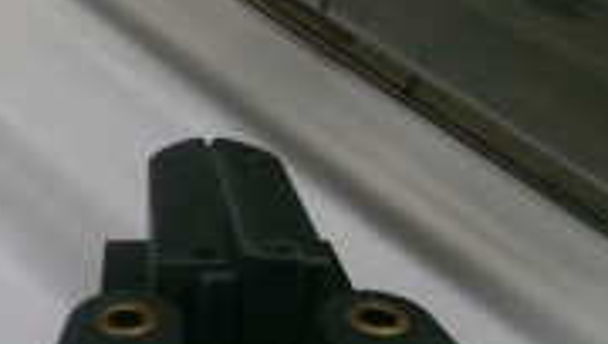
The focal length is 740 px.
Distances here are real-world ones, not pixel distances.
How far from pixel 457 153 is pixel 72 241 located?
0.114m

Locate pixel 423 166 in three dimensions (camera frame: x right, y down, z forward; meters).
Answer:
(0.032, -0.002, 0.217)

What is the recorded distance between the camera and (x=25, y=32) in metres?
0.213

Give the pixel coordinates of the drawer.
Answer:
(515,1)

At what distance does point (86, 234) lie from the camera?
172 millimetres

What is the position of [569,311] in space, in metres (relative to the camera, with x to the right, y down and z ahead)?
(0.062, 0.034, 0.195)

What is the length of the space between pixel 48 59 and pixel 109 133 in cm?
3.4

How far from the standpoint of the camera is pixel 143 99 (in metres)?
0.207

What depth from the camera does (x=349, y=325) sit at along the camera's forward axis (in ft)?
0.231

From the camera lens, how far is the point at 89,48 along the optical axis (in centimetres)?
21.5

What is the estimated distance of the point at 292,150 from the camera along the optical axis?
208 millimetres

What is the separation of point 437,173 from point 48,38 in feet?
0.394

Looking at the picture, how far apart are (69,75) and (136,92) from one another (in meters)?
0.021

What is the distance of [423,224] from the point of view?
202 millimetres

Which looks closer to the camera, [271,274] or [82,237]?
[271,274]

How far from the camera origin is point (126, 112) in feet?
0.660

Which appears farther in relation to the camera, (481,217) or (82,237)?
(481,217)

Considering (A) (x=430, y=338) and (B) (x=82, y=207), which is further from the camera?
(B) (x=82, y=207)
